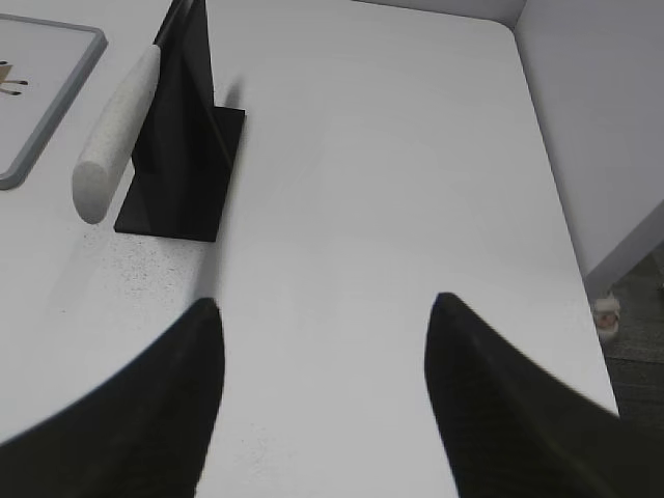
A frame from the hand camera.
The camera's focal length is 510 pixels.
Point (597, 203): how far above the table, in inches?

1.5 inches

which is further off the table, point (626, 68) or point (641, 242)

point (626, 68)

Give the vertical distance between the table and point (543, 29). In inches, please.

1.6 inches

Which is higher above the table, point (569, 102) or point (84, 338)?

point (569, 102)

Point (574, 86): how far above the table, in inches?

2.2 inches

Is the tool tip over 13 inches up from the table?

nope

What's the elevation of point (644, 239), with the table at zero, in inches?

2.3 inches

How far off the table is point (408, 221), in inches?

0.0 inches

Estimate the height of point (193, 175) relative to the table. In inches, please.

0.7 inches

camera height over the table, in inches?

13.5 inches

